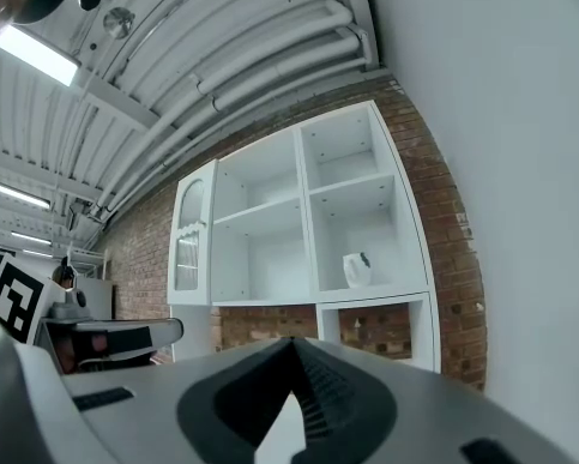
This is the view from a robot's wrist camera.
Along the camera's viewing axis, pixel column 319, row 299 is 0.454 meters out.
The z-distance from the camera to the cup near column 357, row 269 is 0.467 meters.
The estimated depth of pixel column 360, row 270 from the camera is 0.466 meters.
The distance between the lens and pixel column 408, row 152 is 0.758 meters.
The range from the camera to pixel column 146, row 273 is 1.520 meters.
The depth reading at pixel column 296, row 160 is 0.617 meters.
